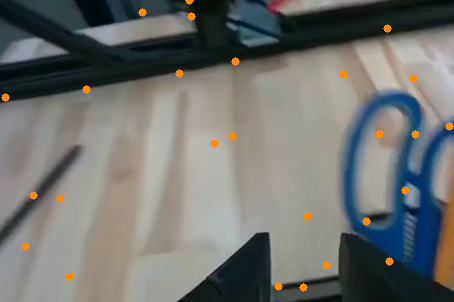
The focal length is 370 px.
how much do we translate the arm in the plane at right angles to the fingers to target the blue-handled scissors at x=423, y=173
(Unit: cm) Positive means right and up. (5.9, 0.1)
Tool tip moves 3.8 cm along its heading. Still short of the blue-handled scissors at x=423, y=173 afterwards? yes
